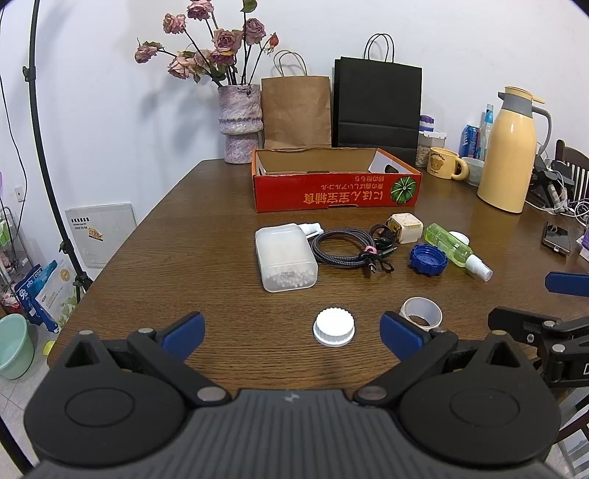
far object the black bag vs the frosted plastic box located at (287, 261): the black bag
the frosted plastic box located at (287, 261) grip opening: 6.4 cm
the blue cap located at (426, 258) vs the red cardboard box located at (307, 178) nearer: the blue cap
